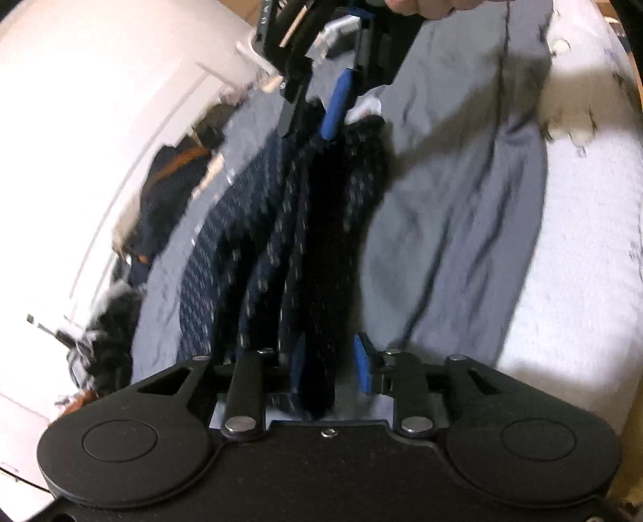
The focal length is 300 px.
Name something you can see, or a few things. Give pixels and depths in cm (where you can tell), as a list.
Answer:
- dark navy garment (305, 240)
- white cover (582, 281): 12.6 cm

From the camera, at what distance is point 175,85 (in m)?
1.49

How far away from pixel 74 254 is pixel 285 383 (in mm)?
1996

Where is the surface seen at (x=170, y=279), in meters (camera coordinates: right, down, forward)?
(-0.358, 0.031, 0.610)

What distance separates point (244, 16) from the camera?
58.84 inches

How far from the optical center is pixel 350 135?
255mm

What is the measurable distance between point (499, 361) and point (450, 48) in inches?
13.84

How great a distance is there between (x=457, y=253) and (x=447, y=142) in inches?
4.25

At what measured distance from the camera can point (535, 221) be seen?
161 millimetres

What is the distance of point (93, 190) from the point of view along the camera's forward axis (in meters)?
1.36

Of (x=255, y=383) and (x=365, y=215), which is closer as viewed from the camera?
(x=255, y=383)

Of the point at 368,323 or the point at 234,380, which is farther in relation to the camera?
the point at 368,323

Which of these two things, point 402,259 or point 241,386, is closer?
point 241,386

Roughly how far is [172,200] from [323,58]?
0.65 m

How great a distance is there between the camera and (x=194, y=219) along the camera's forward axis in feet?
2.31

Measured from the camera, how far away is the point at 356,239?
0.24 meters

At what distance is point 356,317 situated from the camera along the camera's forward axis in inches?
8.10

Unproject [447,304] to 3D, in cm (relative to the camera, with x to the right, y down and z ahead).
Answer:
(7.3, 2.4, 17.6)
